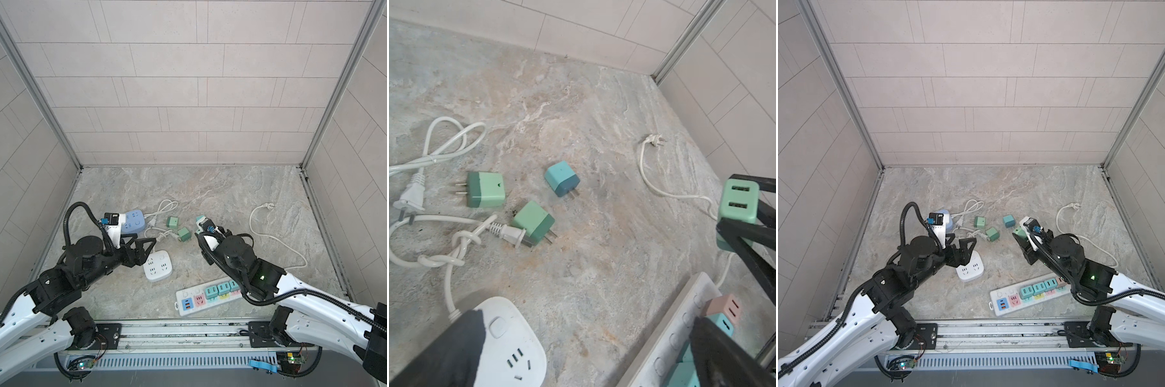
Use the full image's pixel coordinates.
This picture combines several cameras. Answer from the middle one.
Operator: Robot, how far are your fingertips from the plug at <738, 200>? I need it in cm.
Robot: 16.9 cm.
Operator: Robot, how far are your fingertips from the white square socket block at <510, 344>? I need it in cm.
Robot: 21.4 cm.
